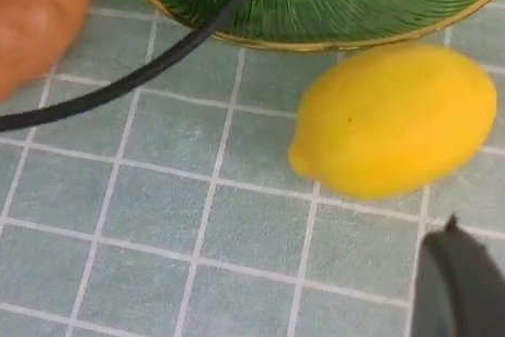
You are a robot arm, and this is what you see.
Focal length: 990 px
| the lemon width estimate | 6.1 cm. |
| longest side of the lemon | 9.1 cm. |
| the lemon range from camera | 40.6 cm. |
